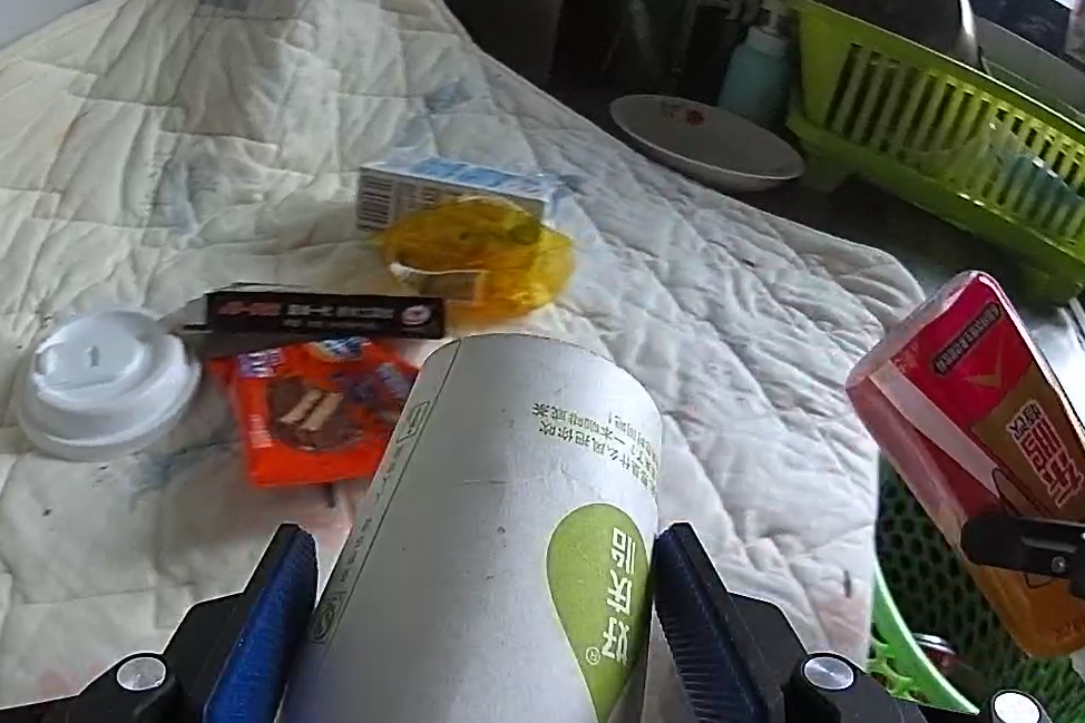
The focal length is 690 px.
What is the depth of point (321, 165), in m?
0.457
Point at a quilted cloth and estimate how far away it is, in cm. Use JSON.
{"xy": [33, 178], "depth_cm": 33.7}
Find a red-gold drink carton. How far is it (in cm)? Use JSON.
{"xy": [988, 446], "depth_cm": 17.8}
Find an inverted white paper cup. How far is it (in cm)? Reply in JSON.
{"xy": [498, 590], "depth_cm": 9.1}
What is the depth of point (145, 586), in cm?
21.7
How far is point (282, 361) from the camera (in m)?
0.286
